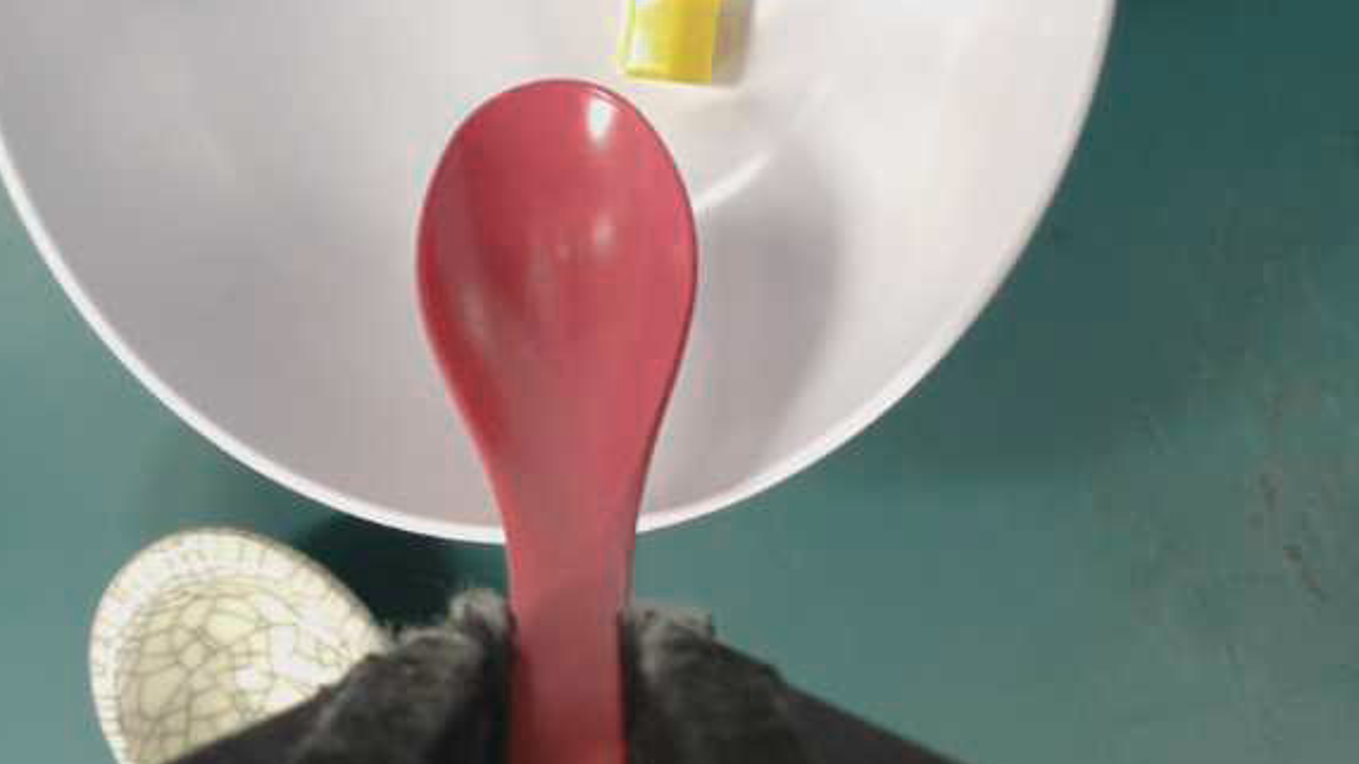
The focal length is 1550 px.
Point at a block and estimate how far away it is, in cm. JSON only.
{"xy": [674, 29], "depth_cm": 22.5}
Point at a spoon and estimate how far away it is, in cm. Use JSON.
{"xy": [558, 289], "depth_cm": 17.9}
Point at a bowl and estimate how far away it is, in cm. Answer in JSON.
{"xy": [193, 215], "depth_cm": 23.5}
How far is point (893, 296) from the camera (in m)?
0.207
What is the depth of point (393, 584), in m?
0.296
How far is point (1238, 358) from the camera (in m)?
0.240
